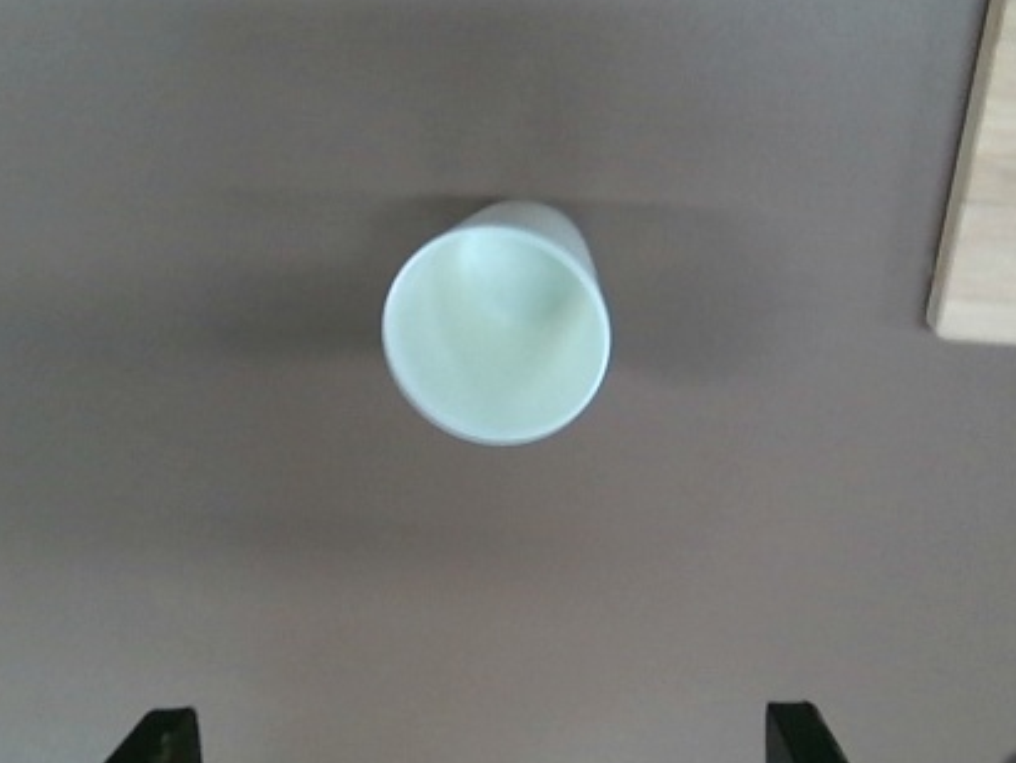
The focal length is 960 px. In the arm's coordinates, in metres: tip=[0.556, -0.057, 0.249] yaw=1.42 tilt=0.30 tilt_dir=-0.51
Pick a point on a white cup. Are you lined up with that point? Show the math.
White cup: pixel (521, 266)
Where the gripper would land: (576, 286)
Error right in the picture ≈ -0.022 m
Error up in the picture ≈ 0.008 m
Picture right, in the arm's axes = (cos(yaw), sin(yaw)) = (cos(1.42), sin(1.42)) = (0.150, 0.989)
Picture up, in the arm's axes = (-sin(yaw), cos(yaw)) = (-0.989, 0.150)
Move = error right · picture right + error up · picture up = -0.022 · (0.150, 0.989) + 0.008 · (-0.989, 0.150) = (-0.011, -0.021) m
Target = tip + move = (0.556, -0.057) + (-0.011, -0.021) = (0.545, -0.078) m
Distance to move = √((-0.011)² + (-0.021)²) = 0.024 m
Lined up (within 0.02 m)? 0.024 ≥ 0.02, so no
